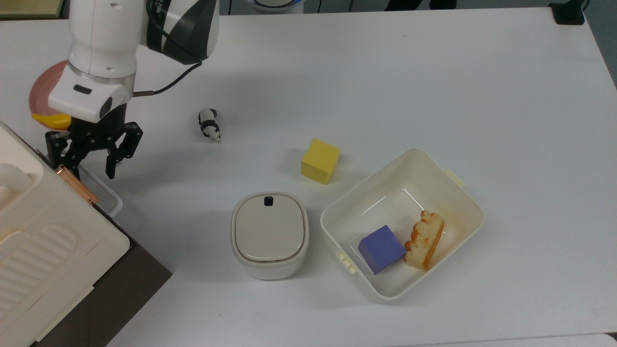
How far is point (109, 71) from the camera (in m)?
0.56
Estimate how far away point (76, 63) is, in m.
0.56
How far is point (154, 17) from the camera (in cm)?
59.4
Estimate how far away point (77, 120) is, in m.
0.62
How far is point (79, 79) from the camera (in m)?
0.56
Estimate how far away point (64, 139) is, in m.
0.64
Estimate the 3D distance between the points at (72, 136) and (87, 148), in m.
0.03
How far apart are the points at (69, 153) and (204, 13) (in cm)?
30.9
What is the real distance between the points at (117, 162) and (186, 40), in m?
0.25
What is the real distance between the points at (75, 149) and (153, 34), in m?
0.22
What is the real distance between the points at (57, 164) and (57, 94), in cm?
15.2
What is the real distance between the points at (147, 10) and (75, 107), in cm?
16.6
